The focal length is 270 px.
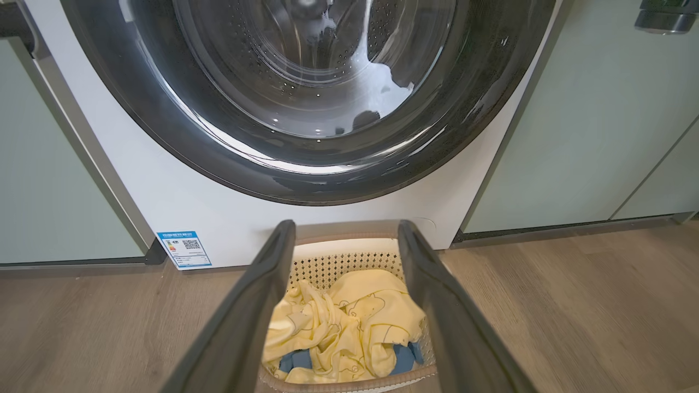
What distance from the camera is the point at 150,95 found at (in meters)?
0.294

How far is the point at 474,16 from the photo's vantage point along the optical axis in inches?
11.34

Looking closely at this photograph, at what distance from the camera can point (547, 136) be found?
446mm

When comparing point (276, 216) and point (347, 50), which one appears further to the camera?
point (276, 216)

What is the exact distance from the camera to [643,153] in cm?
51.3

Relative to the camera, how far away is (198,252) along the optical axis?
1.683 feet

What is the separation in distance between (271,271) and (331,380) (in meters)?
0.353

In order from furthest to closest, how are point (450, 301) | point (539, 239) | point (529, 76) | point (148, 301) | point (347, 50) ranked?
1. point (539, 239)
2. point (148, 301)
3. point (529, 76)
4. point (347, 50)
5. point (450, 301)

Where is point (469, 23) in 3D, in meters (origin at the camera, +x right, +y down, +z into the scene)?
(0.132, -0.183, 0.292)

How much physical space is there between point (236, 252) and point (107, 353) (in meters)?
0.272

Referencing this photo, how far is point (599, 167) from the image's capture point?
1.706ft

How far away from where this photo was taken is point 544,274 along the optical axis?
619 millimetres

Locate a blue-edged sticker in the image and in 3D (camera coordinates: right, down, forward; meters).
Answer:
(183, 250), at (-0.313, 0.118, 0.503)

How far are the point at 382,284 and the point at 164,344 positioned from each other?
1.314 ft

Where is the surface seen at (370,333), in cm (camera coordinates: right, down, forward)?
(3.2, 22.1, 40.9)

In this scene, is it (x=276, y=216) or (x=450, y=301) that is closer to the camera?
(x=450, y=301)

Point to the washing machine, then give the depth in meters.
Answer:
(163, 197), 0.416 meters

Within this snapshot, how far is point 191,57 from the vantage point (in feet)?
0.990
